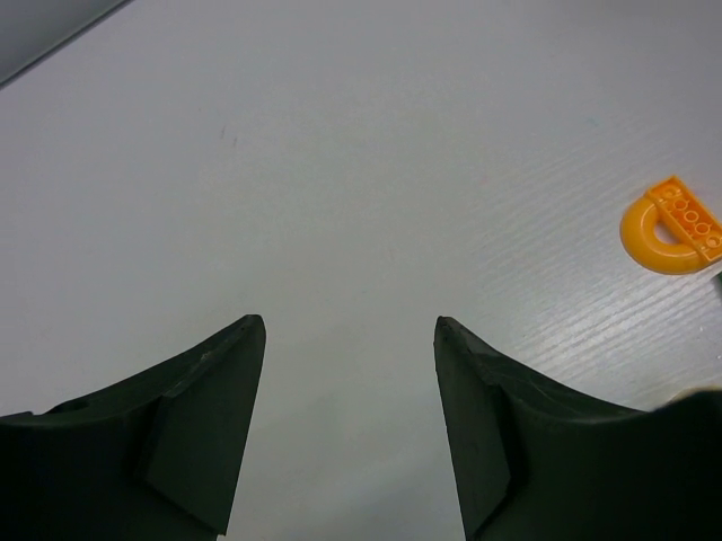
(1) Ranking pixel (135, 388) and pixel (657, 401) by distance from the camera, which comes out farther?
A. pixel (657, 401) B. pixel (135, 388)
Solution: A.
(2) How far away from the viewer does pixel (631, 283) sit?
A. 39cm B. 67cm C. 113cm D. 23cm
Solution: D.
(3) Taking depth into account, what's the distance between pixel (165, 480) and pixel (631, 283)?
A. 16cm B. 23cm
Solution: B.
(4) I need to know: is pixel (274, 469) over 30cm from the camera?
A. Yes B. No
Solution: B.
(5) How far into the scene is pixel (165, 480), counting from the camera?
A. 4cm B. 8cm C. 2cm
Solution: B.
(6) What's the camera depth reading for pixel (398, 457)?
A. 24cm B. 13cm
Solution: A.
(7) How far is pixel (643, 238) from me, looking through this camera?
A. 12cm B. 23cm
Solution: B.
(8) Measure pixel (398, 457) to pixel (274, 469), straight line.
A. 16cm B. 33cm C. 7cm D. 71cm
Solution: C.
